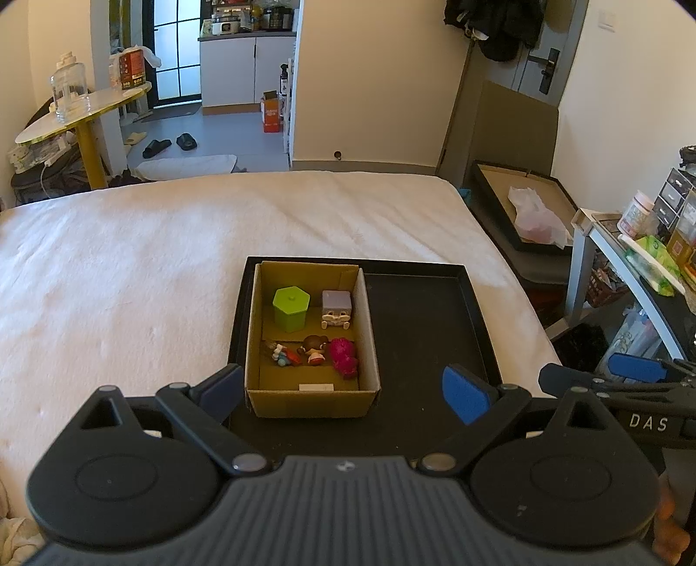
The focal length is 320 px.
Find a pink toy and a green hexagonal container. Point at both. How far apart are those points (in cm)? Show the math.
Pink toy: pixel (342, 350), depth ~ 45.7 cm
Green hexagonal container: pixel (291, 301), depth ~ 47.9 cm
Gap in the image plane ~ 10.3 cm
Depth gap = 47.9 - 45.7 = 2.2 cm
Straight-line distance = sqrt(gap in the image plane**2 + depth gap**2) = sqrt(10.3**2 + 2.2**2) = 10.5 cm
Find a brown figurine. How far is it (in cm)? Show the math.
Location: (312, 346)
Opposite edges: (309, 364), (315, 335)
Size in the image = sqrt((315 - 309)**2 + (364 - 335)**2) = 30 px
True size ~ 4.4 cm
Distance = focal length * true size / size in the image = 320 * 4.4 / 30 = 46.9 cm
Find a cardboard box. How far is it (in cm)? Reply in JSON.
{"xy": [266, 378], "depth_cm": 44.1}
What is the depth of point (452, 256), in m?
0.697
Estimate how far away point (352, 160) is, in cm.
186.8
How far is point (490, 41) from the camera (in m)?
1.024
